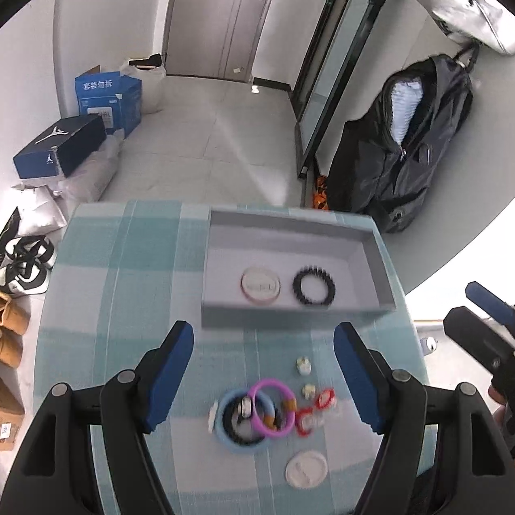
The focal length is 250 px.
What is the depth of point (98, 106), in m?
0.83
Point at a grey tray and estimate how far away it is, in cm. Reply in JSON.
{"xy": [374, 268], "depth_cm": 25.5}
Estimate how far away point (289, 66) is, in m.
1.70
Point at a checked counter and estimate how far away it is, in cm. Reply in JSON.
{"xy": [121, 297], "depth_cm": 22.1}
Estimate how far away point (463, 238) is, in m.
0.35
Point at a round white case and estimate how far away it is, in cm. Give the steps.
Position in the image: (261, 287)
Edges: (240, 283), (280, 287)
Size in the image = √((280 - 240)² + (287 - 283)²) = 40 px
Actual size ≈ 4.3 cm
Distance = focal length · actual size / size in the image = 250 · 4.3 / 40 = 26.9 cm
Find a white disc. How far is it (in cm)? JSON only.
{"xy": [306, 469], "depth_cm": 17.1}
